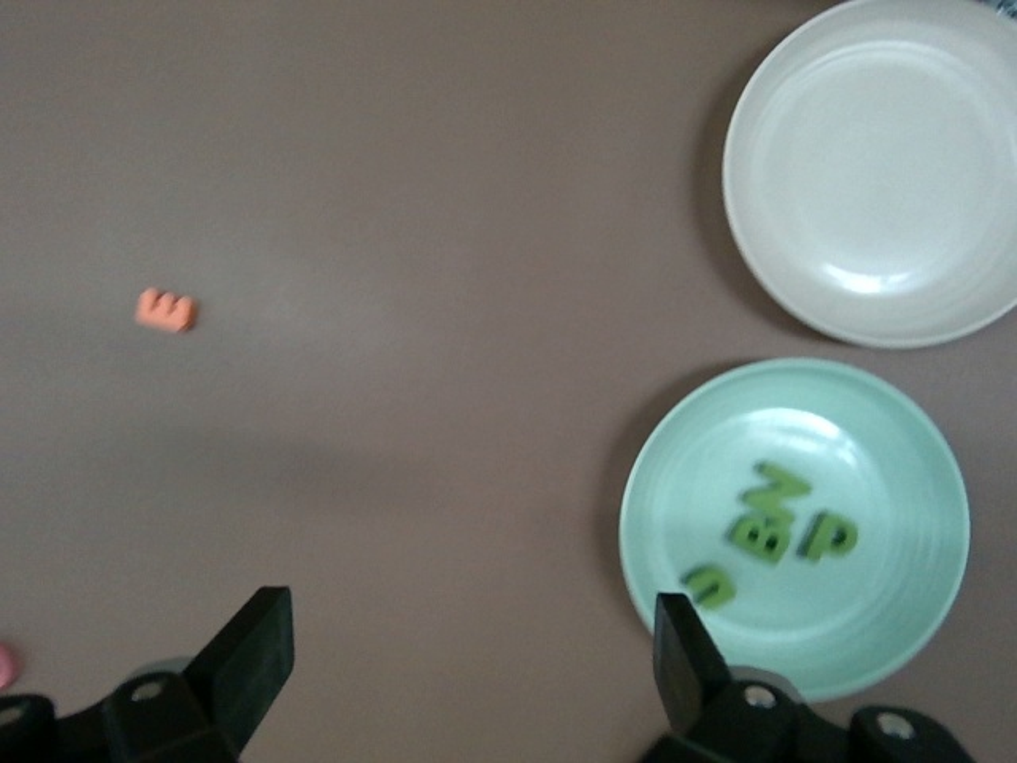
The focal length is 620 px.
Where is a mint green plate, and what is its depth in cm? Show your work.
Position in the image: (796, 499)
Edges: (644, 447), (957, 591)
Size in pixels = √((957 - 644)² + (591 - 447)²) = 345 px
True size ≈ 19.7 cm
Distance = focal length · true size / size in pixels = 620 · 19.7 / 345 = 35.4 cm
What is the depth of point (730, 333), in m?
0.377
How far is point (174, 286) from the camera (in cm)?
39.4
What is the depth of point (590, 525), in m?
0.386
